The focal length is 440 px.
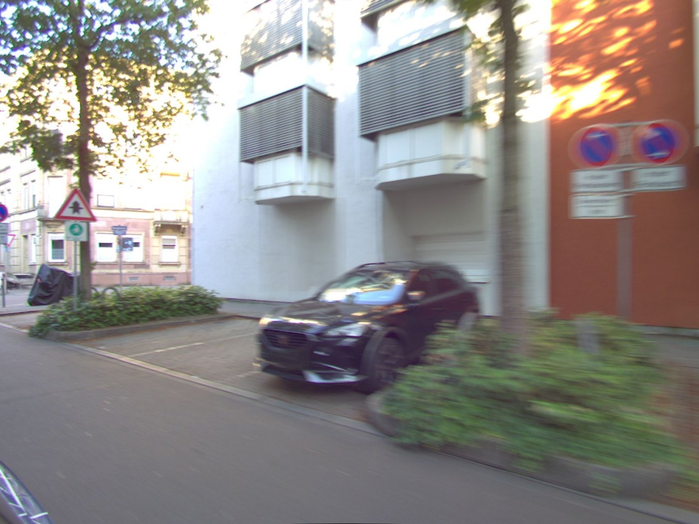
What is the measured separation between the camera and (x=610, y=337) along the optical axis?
4.66 metres

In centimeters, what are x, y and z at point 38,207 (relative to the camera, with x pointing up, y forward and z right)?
(338, 2771, -1982)

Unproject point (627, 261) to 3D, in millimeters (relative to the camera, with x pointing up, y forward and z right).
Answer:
(15, 8584, 5463)

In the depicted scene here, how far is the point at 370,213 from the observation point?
12082mm

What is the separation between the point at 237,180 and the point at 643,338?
13.6 m

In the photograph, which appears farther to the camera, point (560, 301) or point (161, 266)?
point (161, 266)

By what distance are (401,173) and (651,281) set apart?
17.9 ft

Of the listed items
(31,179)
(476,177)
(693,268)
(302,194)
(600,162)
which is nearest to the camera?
(600,162)

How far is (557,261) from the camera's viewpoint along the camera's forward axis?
30.8 ft

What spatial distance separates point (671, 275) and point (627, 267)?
0.72m

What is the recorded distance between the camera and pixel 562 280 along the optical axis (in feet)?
30.5

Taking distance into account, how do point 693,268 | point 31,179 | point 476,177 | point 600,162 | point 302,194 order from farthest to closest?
1. point 31,179
2. point 302,194
3. point 476,177
4. point 693,268
5. point 600,162

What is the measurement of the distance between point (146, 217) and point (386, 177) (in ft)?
81.9

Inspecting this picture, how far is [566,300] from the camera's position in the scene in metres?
9.27

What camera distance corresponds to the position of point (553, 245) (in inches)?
372

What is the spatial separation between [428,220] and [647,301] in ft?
23.1

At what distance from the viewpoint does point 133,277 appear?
29.7m

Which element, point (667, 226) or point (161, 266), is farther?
point (161, 266)

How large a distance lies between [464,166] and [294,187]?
4.96 meters

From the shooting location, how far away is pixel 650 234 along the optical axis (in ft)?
27.4

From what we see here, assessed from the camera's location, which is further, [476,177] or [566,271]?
[476,177]

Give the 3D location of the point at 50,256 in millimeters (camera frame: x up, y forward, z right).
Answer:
(340, 28238, -19375)

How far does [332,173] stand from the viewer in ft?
42.5
